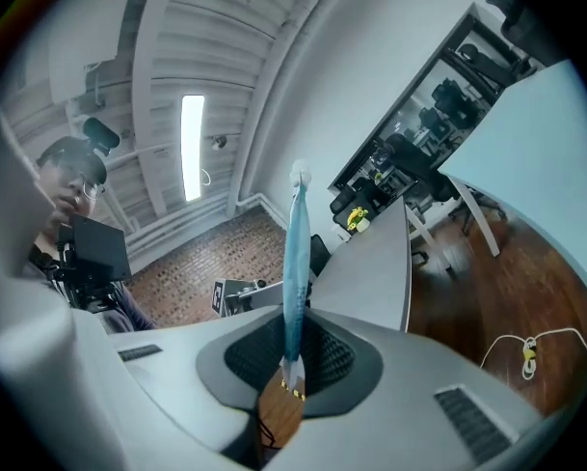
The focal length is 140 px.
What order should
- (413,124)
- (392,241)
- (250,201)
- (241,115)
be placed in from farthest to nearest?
(250,201) → (241,115) → (413,124) → (392,241)

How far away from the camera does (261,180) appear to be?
267.7 centimetres

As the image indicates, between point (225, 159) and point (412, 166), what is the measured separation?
2522 millimetres

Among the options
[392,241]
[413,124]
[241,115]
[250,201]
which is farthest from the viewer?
[250,201]

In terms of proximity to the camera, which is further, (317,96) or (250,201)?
(250,201)

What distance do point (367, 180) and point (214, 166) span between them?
2.598m

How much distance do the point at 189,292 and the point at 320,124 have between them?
2882 millimetres

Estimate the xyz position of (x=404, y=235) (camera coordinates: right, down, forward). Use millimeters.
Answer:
(459, 1, 515)

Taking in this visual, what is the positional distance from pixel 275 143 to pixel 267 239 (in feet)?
5.594

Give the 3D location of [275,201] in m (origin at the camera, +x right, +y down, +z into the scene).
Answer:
(-0.357, -0.665, 2.757)

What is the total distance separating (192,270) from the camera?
72.06 inches

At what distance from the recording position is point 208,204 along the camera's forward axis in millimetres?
2064

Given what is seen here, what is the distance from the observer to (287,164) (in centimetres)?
221.5

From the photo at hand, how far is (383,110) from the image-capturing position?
116.0cm

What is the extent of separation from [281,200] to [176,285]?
7.181 ft

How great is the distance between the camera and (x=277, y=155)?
223.3 cm

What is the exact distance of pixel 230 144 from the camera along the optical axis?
6.325 ft

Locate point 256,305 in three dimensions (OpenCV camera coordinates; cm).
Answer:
(-4.7, 9.0, 17.4)

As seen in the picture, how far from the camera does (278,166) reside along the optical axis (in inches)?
91.57

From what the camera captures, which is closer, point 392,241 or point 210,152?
point 392,241

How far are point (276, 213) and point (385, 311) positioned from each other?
7.883 ft

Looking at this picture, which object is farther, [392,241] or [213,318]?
[213,318]

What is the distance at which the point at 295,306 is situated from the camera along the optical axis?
85 mm
